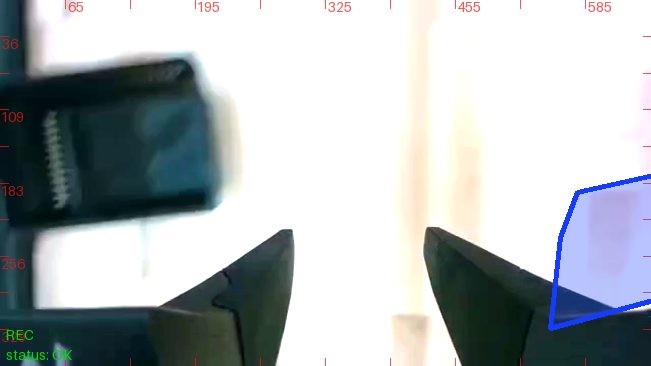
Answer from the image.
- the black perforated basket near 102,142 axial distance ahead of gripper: 18.0 centimeters
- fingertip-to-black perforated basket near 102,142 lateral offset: 20.6 centimeters to the left
